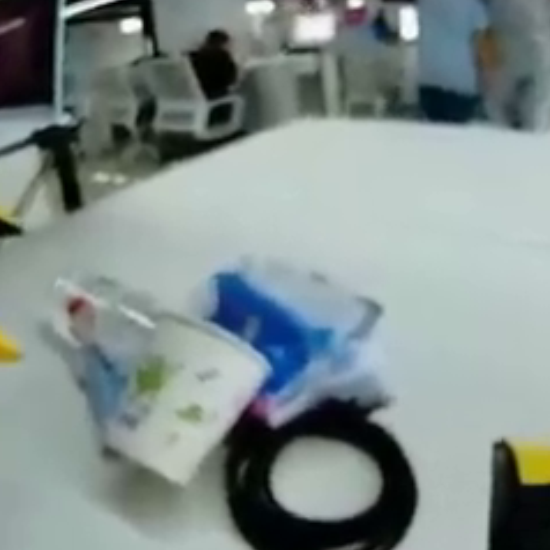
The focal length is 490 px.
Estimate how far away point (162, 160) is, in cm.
363.9
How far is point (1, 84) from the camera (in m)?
0.783
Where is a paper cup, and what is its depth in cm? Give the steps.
Pixel: (197, 380)
Endpoints: (134, 374), (231, 423)
Size in pixels = √((231 - 134)² + (423 - 374)²) = 109 px
Actual size ≈ 5.7 cm
Distance = focal length · actual size / size in pixels = 490 · 5.7 / 109 = 25.6 cm
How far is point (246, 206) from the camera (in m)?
0.679
